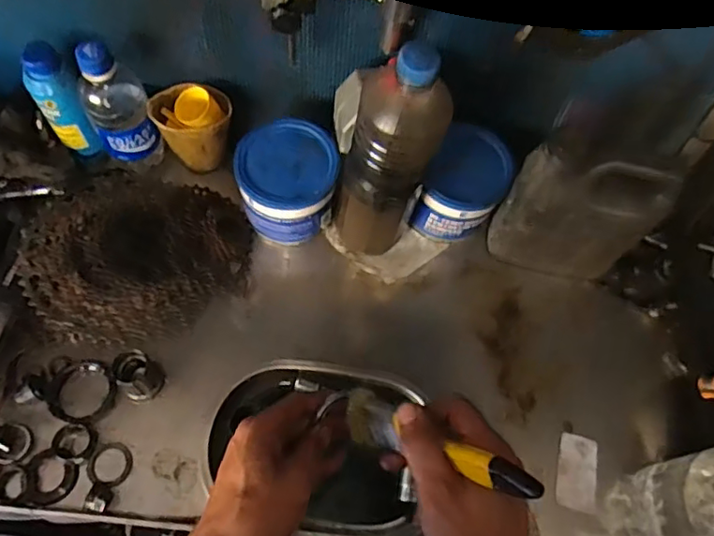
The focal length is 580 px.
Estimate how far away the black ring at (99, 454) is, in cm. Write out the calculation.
Edge pixels: (86, 465), (133, 464)
True span ≈ 4.2 cm
Span in pixels = √((133 - 86)² + (465 - 464)²) = 47 px
Distance = focal length · true span / span in pixels = 580 · 4.2 / 47 = 51.8 cm
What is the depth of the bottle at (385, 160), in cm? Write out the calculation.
Edge pixels: (391, 58), (389, 249)
True span ≈ 17.8 cm
Span in pixels = √((391 - 389)² + (249 - 58)²) = 191 px
Distance = focal length · true span / span in pixels = 580 · 17.8 / 191 = 54.1 cm
